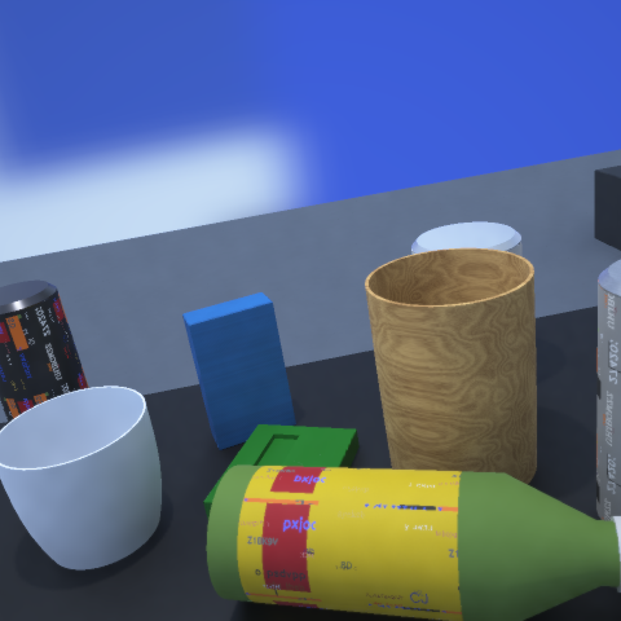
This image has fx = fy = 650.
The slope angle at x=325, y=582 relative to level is 85 degrees.
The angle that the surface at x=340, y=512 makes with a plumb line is 61 degrees.
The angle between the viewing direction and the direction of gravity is 68 degrees.
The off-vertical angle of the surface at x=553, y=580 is 10 degrees.
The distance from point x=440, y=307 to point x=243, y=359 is 0.165 metres.
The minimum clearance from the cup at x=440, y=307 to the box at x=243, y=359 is 0.078 metres.
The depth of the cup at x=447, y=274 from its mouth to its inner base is 0.119 metres.
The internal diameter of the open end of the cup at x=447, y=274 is 0.086 metres.
